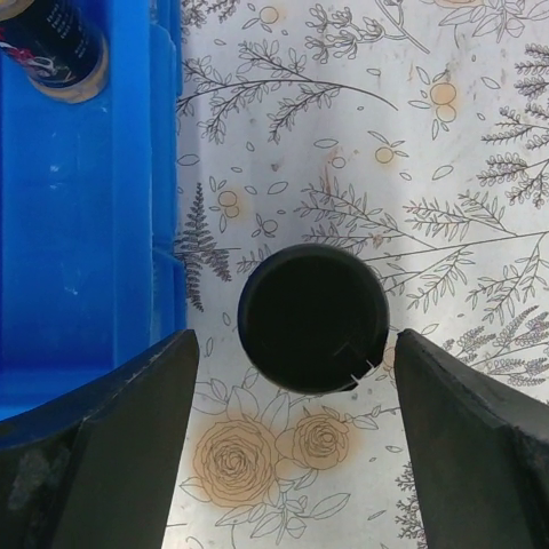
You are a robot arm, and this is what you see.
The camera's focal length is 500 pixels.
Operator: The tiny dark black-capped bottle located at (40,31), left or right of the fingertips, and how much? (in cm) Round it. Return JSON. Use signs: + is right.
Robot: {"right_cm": -9}
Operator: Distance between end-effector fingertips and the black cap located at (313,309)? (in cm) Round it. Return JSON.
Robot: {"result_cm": 2}
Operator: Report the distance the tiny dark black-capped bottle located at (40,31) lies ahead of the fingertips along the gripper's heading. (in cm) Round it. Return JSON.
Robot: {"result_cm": 11}
